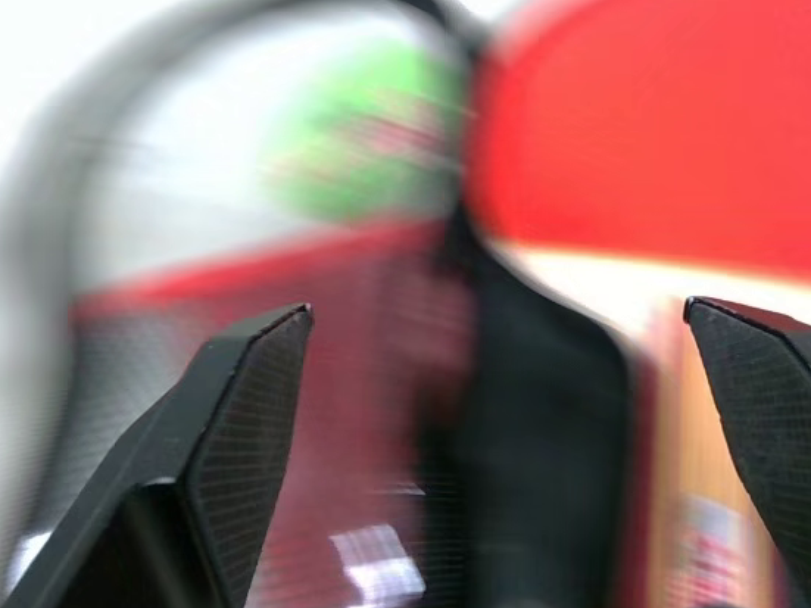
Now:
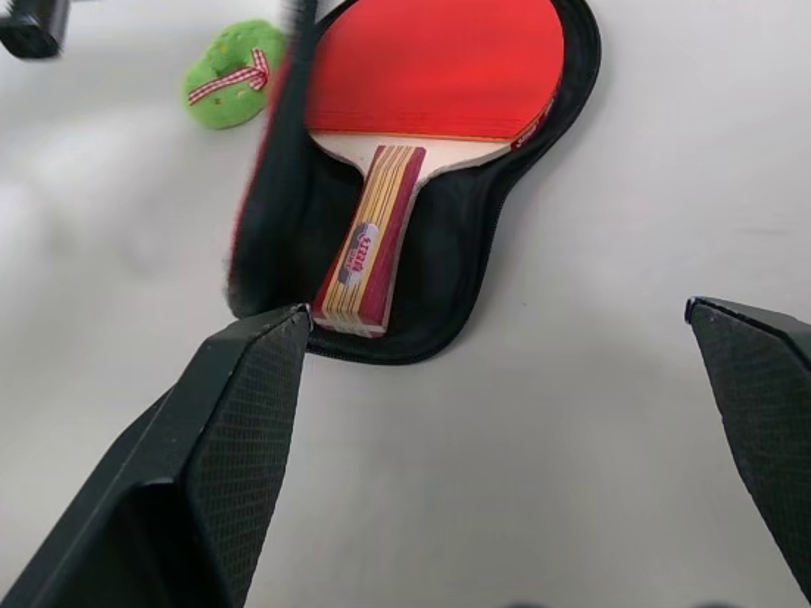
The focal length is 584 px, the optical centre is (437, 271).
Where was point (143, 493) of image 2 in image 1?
on the gripper
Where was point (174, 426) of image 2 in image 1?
on the gripper
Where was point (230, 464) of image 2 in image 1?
on the gripper
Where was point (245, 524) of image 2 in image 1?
on the gripper
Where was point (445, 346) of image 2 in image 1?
out of view
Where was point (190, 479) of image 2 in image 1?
on the gripper
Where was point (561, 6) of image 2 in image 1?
out of view
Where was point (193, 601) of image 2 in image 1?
on the gripper
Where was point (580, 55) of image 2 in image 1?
out of view
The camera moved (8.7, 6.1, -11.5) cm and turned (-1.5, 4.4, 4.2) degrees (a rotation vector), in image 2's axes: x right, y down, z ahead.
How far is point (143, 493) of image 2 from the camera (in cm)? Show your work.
Same point in image 1: it moves with the camera, so can't triangulate
Depth ≈ 5.7 cm
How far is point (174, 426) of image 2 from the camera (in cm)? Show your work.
Same point in image 1: it moves with the camera, so can't triangulate
Depth ≈ 6.3 cm
